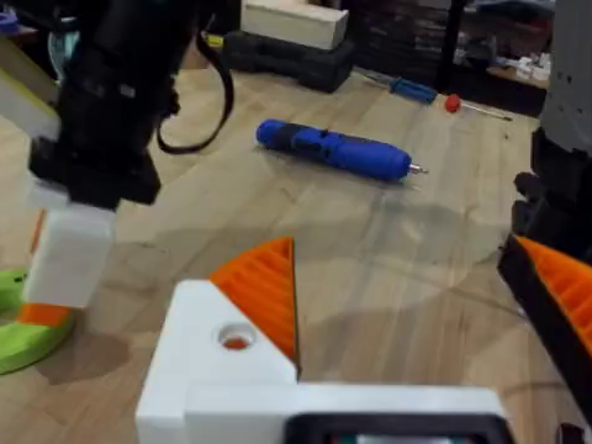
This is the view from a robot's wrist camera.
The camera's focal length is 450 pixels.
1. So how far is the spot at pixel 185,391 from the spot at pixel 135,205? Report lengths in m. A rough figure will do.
0.41 metres
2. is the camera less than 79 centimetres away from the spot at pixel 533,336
Yep
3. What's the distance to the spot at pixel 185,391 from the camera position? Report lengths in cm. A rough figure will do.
9 centimetres
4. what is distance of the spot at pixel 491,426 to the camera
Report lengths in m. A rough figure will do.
0.08 metres
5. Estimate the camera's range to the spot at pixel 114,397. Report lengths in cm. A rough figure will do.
29 centimetres
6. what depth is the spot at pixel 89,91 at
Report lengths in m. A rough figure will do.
0.24 metres
